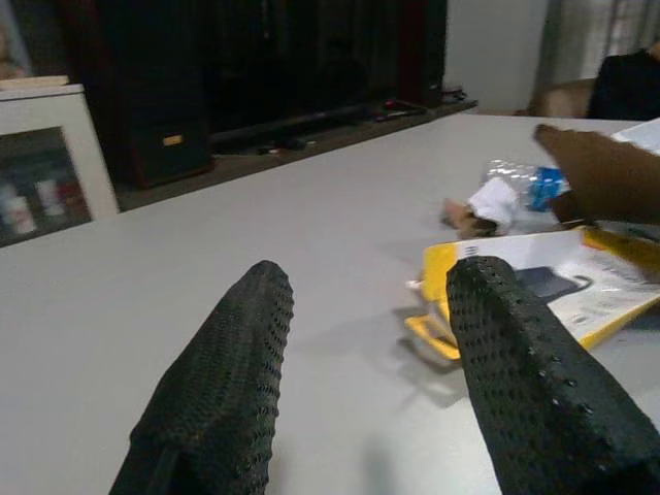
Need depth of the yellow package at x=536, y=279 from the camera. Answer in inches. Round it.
Roughly 12 inches.

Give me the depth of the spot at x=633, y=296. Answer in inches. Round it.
Roughly 11 inches.

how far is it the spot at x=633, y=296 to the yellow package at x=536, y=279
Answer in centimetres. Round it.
Roughly 6 centimetres.

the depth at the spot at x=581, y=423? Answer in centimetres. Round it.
Roughly 6 centimetres.

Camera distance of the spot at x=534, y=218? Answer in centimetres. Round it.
Roughly 47 centimetres.

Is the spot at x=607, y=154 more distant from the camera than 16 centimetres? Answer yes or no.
Yes.

